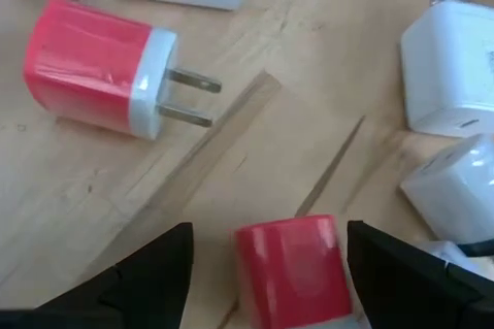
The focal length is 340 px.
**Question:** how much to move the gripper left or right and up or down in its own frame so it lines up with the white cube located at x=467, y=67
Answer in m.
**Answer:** right by 0.07, up by 0.05

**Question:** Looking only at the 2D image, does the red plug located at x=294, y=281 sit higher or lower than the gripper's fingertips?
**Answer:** Lower

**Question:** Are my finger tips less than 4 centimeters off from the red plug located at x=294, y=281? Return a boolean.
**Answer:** True

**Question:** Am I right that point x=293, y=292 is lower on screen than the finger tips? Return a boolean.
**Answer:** True

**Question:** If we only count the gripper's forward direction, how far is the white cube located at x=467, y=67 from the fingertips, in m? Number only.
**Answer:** 0.03

